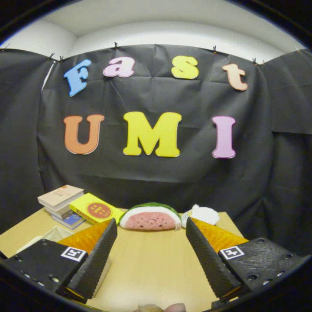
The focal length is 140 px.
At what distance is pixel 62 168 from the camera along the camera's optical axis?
2.849 ft

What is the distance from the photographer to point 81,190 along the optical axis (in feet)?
2.36

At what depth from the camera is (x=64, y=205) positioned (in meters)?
0.55

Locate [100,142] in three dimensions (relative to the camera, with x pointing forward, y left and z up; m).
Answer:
(0.877, 0.370, 0.106)

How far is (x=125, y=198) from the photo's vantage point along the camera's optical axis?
2.889ft

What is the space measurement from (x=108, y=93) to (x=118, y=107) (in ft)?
0.52

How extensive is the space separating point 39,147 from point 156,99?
993mm

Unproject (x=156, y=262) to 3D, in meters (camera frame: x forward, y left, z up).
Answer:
(0.358, -0.001, -0.440)

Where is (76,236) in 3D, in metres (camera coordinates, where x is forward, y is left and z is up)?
(0.090, 0.072, -0.083)

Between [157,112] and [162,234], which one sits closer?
[162,234]

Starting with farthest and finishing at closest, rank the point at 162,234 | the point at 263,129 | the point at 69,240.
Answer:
the point at 263,129, the point at 162,234, the point at 69,240

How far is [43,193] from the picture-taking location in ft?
2.75

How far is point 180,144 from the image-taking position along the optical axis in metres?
0.84

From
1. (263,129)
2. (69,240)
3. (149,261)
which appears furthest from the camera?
(263,129)

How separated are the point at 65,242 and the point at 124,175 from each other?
81.5cm

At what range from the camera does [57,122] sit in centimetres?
86.1

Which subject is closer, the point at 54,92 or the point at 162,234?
the point at 162,234

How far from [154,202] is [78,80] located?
48.14 inches

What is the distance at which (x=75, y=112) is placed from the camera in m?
0.87

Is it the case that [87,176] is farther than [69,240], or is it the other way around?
[87,176]

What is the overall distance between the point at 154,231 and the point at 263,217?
85.8cm

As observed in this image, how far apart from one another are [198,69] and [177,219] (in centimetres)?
108.5

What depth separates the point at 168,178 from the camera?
2.828ft
